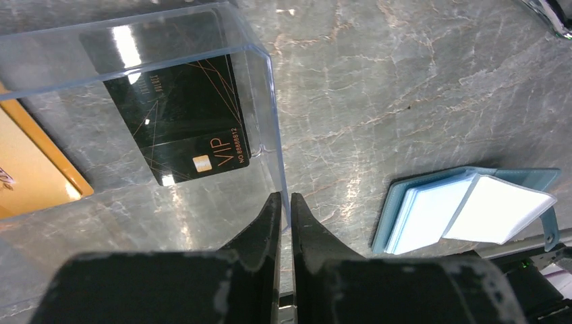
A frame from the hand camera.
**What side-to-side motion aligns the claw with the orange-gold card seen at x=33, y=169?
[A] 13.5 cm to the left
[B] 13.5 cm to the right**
[A] 13.5 cm to the left

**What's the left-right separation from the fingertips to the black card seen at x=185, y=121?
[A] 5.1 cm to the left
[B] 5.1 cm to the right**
[A] 5.1 cm to the left

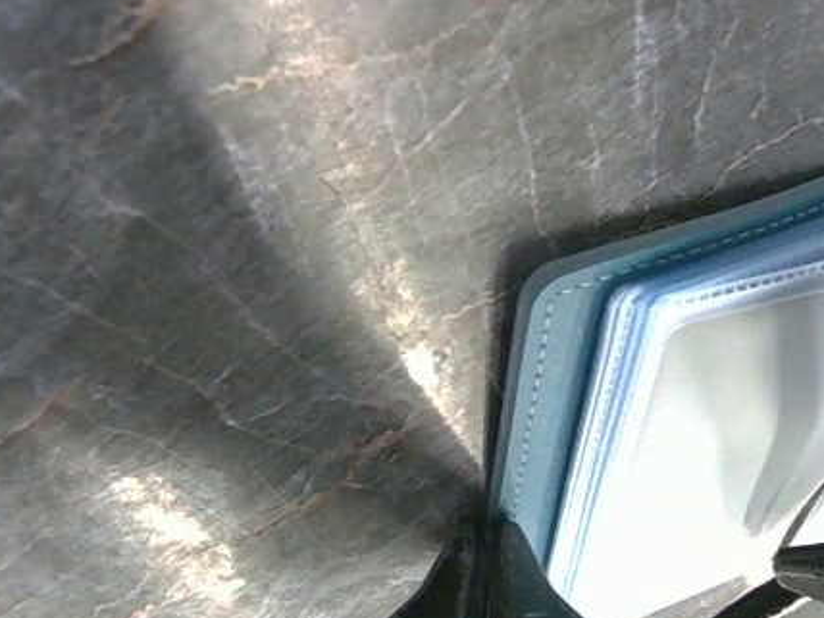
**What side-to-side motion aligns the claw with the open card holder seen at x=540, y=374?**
0.8 cm to the right.

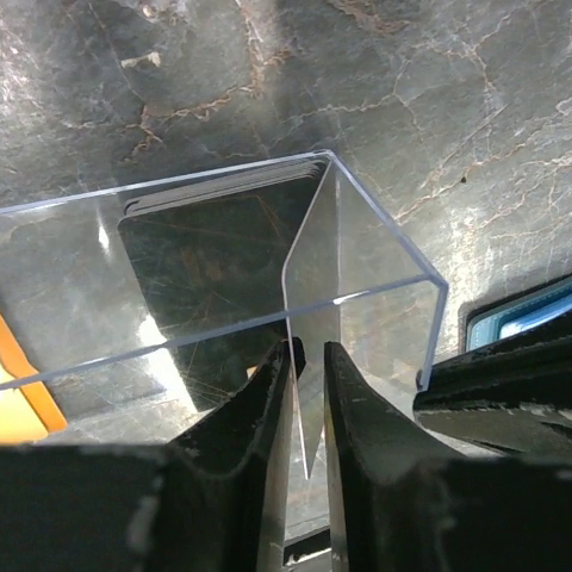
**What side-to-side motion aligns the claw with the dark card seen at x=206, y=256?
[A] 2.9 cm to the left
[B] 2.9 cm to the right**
[A] 2.9 cm to the left

